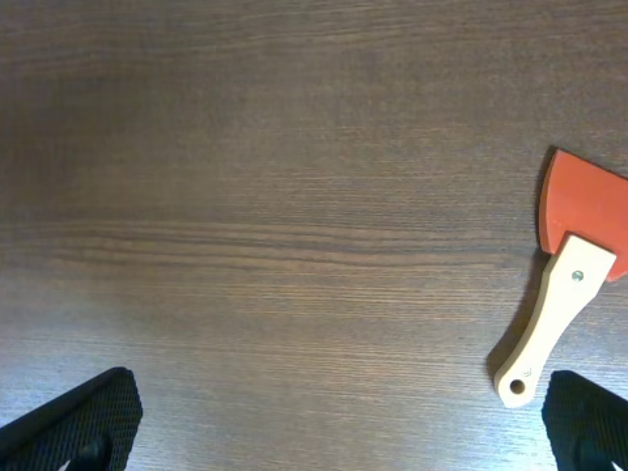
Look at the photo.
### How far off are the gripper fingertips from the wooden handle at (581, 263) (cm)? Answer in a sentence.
It measures 26.1 cm.

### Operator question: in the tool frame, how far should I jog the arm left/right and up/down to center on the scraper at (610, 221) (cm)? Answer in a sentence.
The sideways and vertical offset from the gripper's axis to the scraper at (610, 221) is 19.0 cm to the right and 4.4 cm down.

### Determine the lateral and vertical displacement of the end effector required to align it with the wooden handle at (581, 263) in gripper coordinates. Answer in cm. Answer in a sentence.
Go 16.8 cm to the right and 6.9 cm down.

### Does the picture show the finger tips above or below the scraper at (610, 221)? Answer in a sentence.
The finger tips appear below the scraper at (610, 221) in the picture.

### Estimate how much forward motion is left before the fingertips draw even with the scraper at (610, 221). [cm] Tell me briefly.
20.3 cm.

